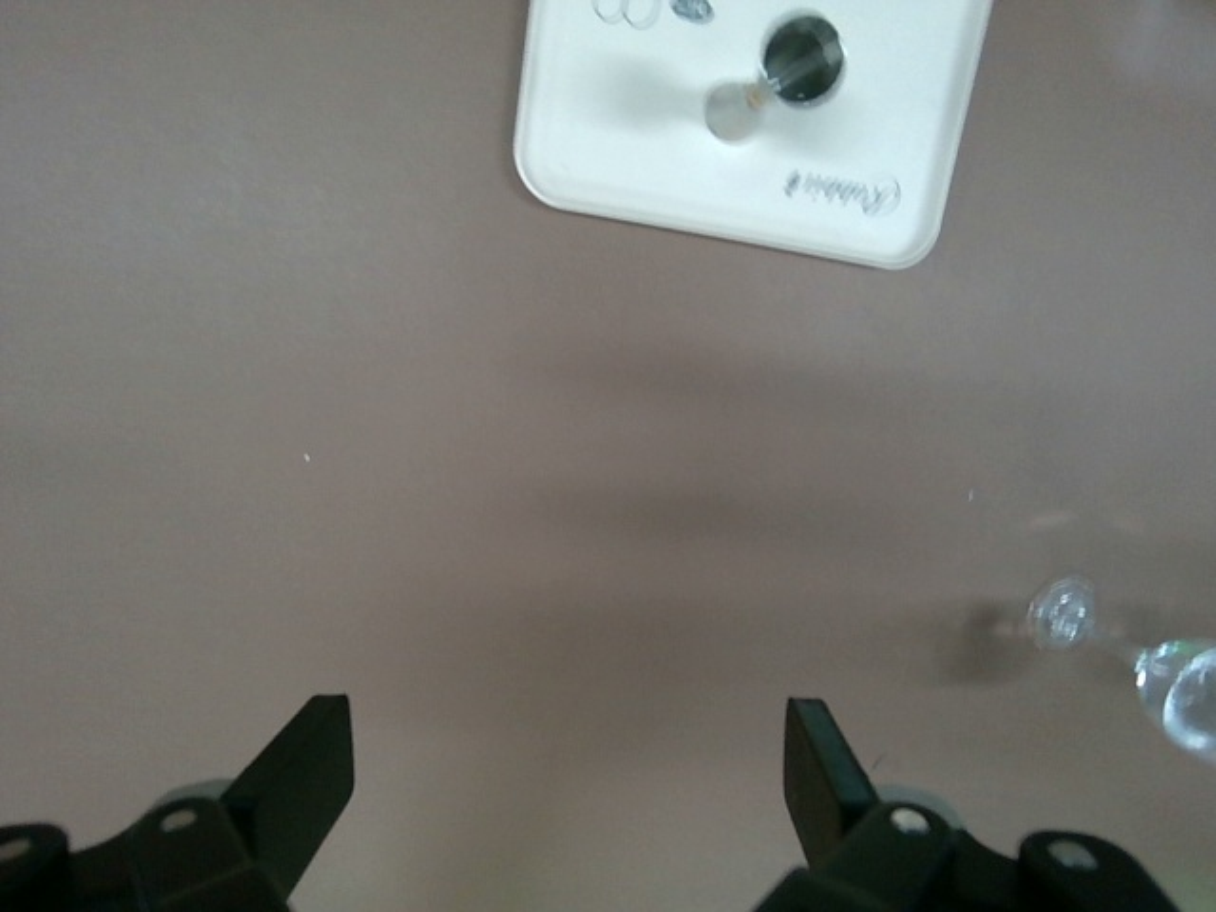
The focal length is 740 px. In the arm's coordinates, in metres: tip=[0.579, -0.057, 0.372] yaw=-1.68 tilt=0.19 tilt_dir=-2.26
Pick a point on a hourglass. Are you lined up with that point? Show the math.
Hourglass: at (778, 73)
Spot straight below the gripper: (516, 453)
Offset right in the picture ≈ 0.145 m
Offset up in the picture ≈ 0.220 m
Picture right, in the arm's axes = (cos(yaw), sin(yaw)) = (cos(-1.68), sin(-1.68)) = (-0.109, -0.994)
Picture up, in the arm's axes = (-sin(yaw), cos(yaw)) = (0.994, -0.109)
Move = offset right × picture right + offset up × picture up = 0.145 × (-0.109, -0.994) + 0.220 × (0.994, -0.109) = (0.203, -0.168) m
New position = tip + move = (0.579, -0.057) + (0.203, -0.168) = (0.782, -0.225) m
Distance to move = √(0.203² + (-0.168)²) = 0.264 m
Lined up (within 0.02 m)? 0.264 ≥ 0.02, so no
